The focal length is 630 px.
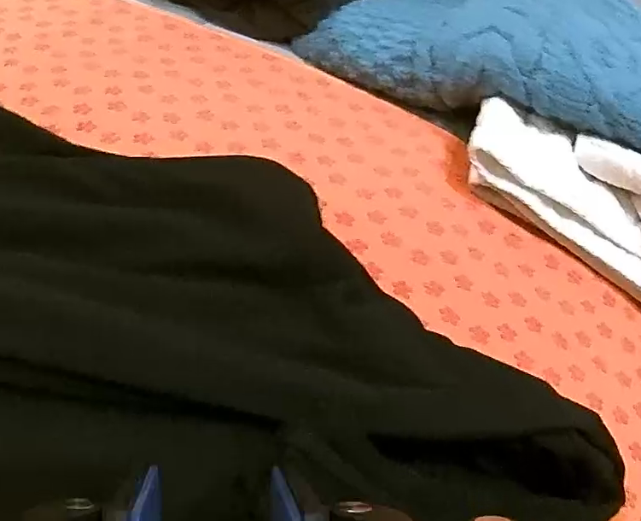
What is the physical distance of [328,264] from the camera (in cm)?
27.0

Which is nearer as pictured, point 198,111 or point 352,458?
point 352,458

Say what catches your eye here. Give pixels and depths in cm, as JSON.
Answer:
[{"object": "blue blanket", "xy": [614, 70], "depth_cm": 37.6}, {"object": "orange-covered worktop", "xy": [486, 276], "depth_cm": 35.0}]

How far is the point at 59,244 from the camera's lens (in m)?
0.25

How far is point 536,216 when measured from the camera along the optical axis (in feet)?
1.24

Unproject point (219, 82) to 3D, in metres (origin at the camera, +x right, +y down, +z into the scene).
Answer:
(-0.064, -0.120, 0.413)

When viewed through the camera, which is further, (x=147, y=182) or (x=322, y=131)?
(x=322, y=131)

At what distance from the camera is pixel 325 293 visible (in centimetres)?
26.4

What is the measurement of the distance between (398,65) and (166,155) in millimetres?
183

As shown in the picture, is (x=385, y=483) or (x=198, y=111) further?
(x=198, y=111)

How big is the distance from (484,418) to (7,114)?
0.28m

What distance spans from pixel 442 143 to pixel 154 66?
0.659ft

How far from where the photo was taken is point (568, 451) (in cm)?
23.1

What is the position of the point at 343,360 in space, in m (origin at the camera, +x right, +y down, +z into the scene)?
(0.009, 0.038, 0.247)

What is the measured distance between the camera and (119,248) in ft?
0.85

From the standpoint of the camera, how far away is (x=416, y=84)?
432 mm

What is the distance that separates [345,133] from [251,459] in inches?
9.88

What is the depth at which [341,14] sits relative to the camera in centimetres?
45.4
